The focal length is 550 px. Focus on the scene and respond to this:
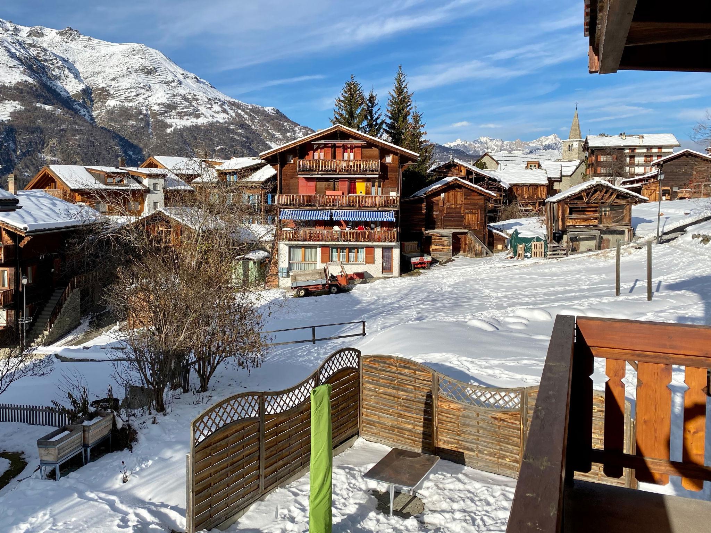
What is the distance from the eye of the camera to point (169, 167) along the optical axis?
68312mm

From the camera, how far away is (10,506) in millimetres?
9078

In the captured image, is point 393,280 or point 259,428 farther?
point 393,280

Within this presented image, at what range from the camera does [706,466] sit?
3211 millimetres

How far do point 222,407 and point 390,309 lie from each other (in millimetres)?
18606

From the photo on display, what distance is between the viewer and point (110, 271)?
1384 inches

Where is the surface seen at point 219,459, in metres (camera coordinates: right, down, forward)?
(-2.11, 2.98, 8.48)

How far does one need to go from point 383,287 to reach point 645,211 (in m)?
30.9

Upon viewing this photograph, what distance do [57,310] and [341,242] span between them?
58.6ft

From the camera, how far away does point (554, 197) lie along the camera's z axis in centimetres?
3947

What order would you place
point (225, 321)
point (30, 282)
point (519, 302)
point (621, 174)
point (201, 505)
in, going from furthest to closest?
point (621, 174), point (30, 282), point (519, 302), point (225, 321), point (201, 505)

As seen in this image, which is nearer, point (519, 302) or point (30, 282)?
point (519, 302)

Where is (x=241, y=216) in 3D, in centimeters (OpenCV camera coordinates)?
(-581, -254, 2795)

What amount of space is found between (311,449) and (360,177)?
102 ft

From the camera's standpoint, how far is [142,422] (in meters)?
13.2

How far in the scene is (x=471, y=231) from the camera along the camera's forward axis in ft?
144

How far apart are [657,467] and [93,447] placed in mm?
11761

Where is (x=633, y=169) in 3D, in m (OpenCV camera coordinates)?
(35.91, -12.51, 70.94)

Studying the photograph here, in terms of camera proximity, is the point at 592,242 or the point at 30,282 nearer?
the point at 30,282

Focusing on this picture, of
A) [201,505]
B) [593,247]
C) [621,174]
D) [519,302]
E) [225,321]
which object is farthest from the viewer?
[621,174]

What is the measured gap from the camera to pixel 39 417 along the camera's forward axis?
15422 millimetres

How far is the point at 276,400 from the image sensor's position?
9.84m

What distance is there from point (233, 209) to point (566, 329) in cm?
2438
